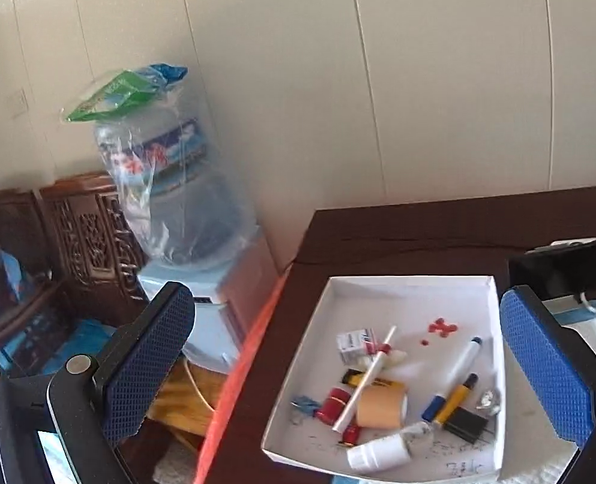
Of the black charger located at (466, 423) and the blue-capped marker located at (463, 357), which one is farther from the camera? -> blue-capped marker
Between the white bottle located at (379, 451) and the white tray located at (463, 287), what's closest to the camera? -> white bottle
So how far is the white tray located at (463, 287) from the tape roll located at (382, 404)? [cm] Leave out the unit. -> 23.3
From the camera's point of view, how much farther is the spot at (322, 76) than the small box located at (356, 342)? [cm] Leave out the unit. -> 25.2
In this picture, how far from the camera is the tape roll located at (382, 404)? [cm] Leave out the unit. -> 36.1
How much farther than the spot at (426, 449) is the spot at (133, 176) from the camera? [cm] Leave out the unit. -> 33.7
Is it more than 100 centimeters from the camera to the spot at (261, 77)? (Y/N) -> N
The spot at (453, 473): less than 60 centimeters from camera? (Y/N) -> Y
